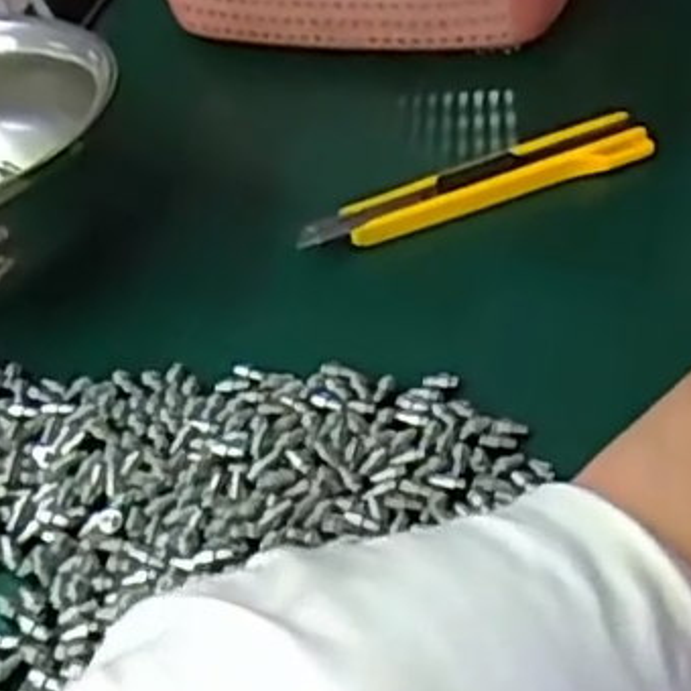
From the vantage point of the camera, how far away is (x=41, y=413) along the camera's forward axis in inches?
13.80

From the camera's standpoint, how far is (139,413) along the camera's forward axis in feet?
1.13

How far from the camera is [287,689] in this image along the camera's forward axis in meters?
0.19

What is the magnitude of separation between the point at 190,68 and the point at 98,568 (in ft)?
0.93

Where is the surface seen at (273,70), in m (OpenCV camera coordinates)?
(-0.032, -0.121, 0.505)

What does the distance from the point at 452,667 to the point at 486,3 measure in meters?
0.32

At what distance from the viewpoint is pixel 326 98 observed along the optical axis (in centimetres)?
49.4

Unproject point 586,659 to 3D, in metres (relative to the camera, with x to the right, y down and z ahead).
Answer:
(0.040, 0.051, 0.198)

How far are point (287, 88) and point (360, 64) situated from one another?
0.116ft

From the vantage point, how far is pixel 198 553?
30.2 cm

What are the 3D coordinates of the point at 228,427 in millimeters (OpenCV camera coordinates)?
(-33, 23, 336)

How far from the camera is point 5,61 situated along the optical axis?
0.41 meters

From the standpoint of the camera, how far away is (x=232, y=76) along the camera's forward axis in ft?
1.68

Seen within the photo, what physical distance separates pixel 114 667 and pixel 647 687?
9.1 centimetres

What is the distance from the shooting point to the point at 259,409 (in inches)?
13.38

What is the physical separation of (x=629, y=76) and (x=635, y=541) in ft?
0.95

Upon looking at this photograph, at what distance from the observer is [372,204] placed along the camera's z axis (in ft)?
1.31
